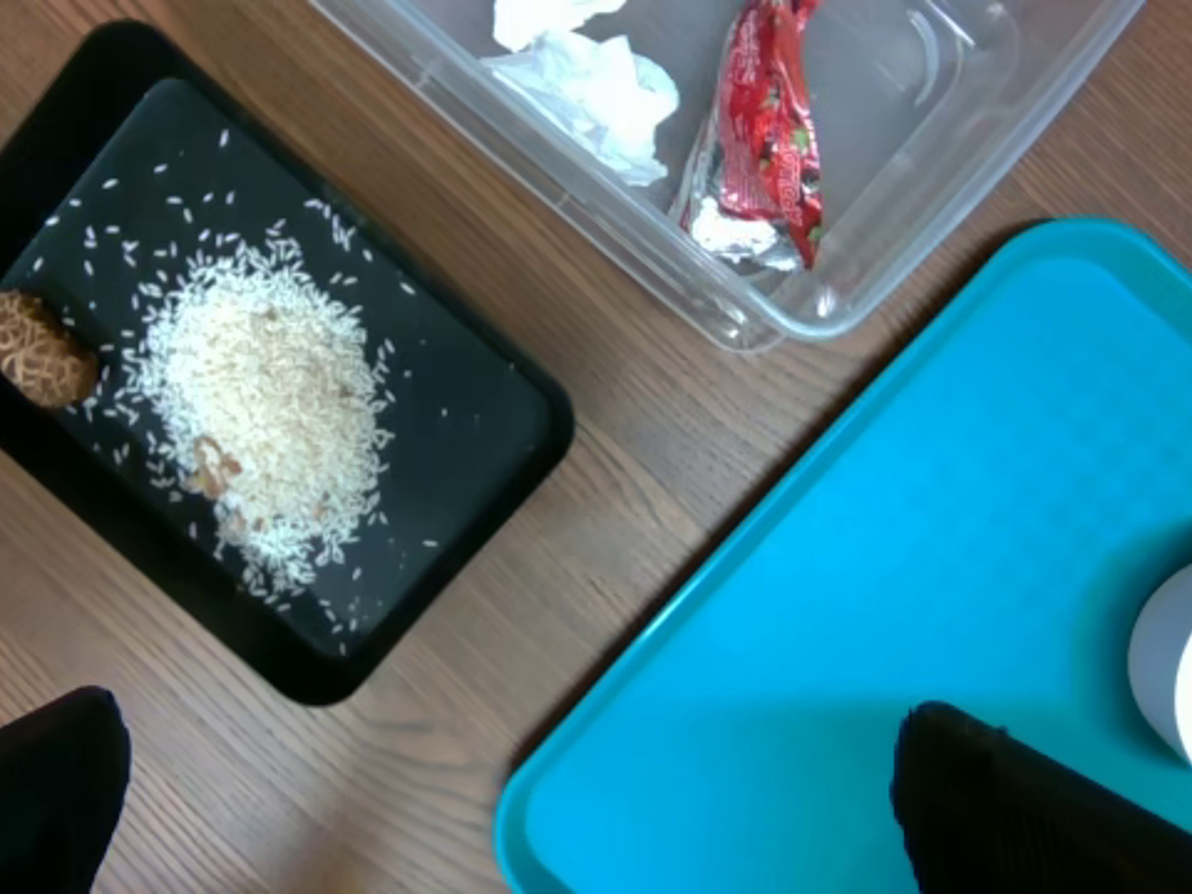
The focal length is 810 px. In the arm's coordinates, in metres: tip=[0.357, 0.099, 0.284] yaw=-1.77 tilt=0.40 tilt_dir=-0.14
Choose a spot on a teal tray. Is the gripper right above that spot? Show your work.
Teal tray: at (1066, 450)
Spot straight below the gripper: (528, 485)
Error right in the picture ≈ 0.250 m
Error up in the picture ≈ 0.020 m
Picture right, in the arm's axes = (cos(yaw), sin(yaw)) = (cos(-1.77), sin(-1.77)) = (-0.198, -0.980)
Picture up, in the arm's axes = (-sin(yaw), cos(yaw)) = (0.980, -0.198)
Move = error right * picture right + error up * picture up = 0.250 * (-0.198, -0.980) + 0.020 * (0.980, -0.198) = (-0.030, -0.249) m
Goal = tip + move = (0.357, 0.099) + (-0.030, -0.249) = (0.327, -0.150) m
Length of the move = sqrt((-0.030)^2 + (-0.249)^2) = 0.251 m
Lined up (within 0.02 m)? 0.251 >= 0.02, so no
